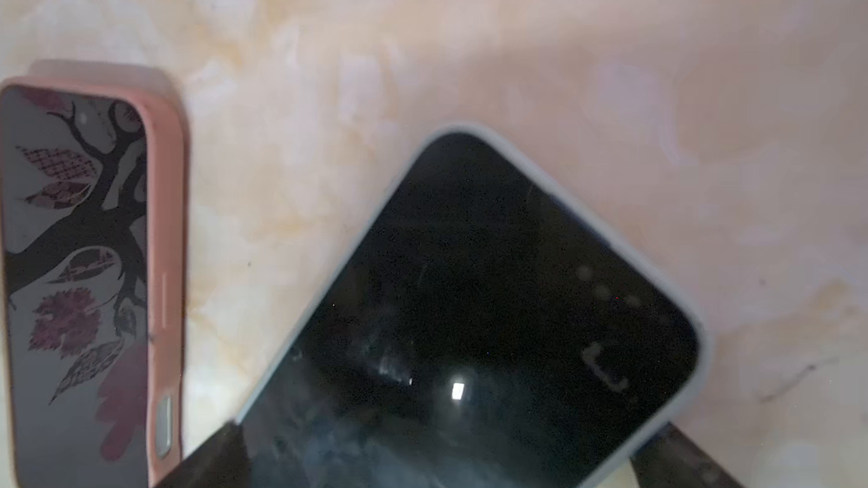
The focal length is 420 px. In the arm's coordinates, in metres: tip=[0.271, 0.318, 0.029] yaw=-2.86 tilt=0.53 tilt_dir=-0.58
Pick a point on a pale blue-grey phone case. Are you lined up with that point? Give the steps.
Pale blue-grey phone case: pixel (468, 352)
Spot straight below the gripper: (446, 423)
Gap right in the image ≈ 0.005 m
Gap up in the image ≈ 0.017 m
Image right, in the arm's axes = (cos(yaw), sin(yaw)) = (cos(-2.86), sin(-2.86)) = (-0.961, -0.278)
Image up, in the arm's axes = (-sin(yaw), cos(yaw)) = (0.278, -0.961)
Move = gap right × image right + gap up × image up = 0.005 × (-0.961, -0.278) + 0.017 × (0.278, -0.961) = (0.000, -0.018) m
New position = tip + move = (0.271, 0.318) + (0.000, -0.018) = (0.271, 0.300) m
Length of the move = √(0.000² + (-0.018)²) = 0.018 m
Lined up (within 0.02 m)? 0.018 < 0.02, so yes
